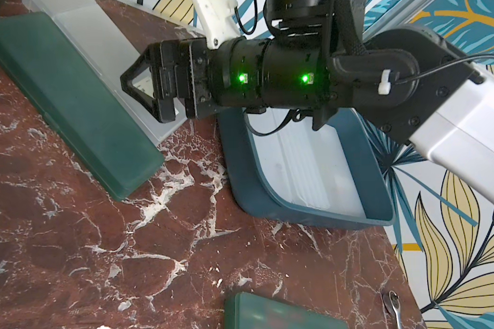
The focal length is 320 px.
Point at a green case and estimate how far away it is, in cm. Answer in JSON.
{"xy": [26, 43], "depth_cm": 31.0}
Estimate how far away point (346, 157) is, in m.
0.65
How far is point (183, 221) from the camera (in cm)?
37.7
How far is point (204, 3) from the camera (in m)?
0.29
